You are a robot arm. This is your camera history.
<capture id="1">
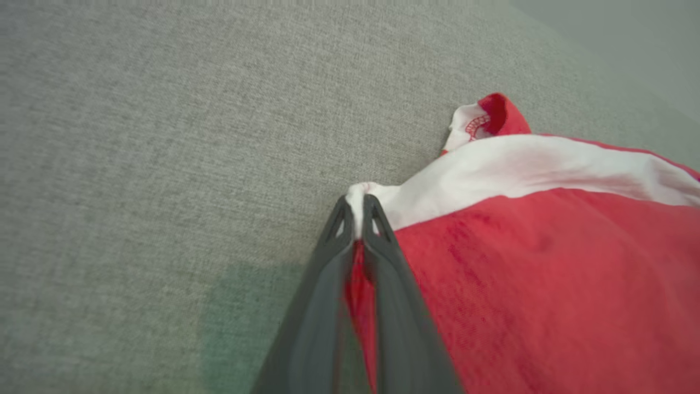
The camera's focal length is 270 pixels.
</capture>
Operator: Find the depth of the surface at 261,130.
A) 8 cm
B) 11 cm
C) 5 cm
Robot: B
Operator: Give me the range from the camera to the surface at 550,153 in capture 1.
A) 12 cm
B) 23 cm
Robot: A
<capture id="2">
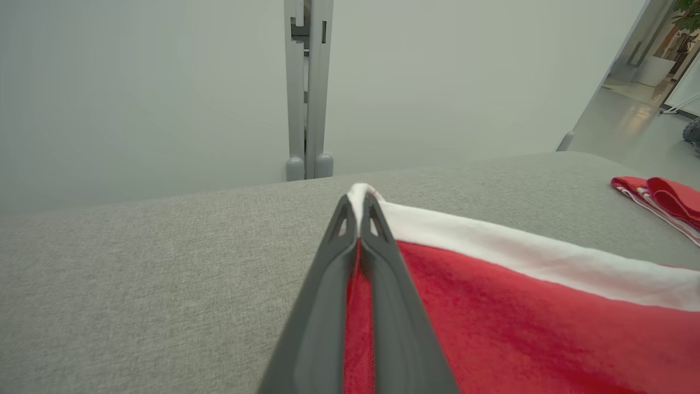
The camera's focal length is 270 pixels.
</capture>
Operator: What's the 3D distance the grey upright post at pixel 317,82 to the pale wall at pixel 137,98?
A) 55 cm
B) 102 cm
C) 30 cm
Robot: C
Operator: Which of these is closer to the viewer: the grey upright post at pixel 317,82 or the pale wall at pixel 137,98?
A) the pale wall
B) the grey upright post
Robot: A
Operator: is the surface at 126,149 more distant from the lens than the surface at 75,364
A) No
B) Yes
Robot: B
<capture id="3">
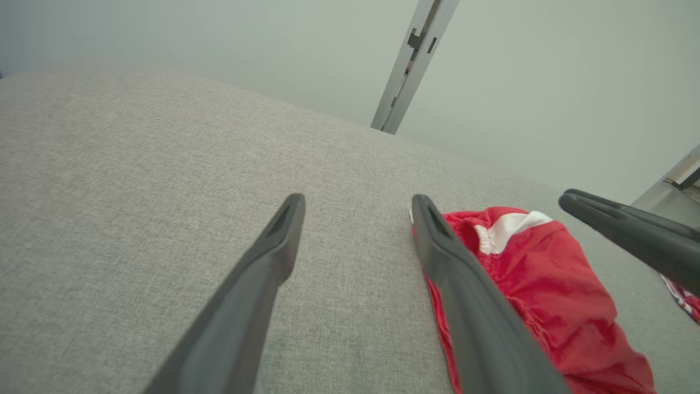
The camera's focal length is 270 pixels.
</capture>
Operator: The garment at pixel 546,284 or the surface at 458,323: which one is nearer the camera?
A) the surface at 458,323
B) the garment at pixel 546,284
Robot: A
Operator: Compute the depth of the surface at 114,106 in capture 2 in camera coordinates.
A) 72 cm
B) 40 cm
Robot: B
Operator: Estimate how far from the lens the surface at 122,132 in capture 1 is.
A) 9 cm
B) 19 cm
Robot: A
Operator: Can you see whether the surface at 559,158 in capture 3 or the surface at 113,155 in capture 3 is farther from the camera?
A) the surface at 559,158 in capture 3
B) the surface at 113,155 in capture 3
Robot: A
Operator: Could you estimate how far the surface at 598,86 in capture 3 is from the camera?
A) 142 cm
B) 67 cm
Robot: B
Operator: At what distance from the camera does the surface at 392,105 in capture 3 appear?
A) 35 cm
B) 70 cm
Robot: B
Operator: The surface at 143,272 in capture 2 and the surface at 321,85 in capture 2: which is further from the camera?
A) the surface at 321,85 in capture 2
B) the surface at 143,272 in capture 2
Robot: A
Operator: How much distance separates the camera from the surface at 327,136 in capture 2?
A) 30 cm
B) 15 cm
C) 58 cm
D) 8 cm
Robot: C
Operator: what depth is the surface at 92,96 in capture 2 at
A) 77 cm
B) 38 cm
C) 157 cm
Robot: B
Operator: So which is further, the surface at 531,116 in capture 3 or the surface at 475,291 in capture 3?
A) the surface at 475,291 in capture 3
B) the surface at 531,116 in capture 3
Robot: B
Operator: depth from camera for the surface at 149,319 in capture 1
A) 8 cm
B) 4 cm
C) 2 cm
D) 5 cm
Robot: A
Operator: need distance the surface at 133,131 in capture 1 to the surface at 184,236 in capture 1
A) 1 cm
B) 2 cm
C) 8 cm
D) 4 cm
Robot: D
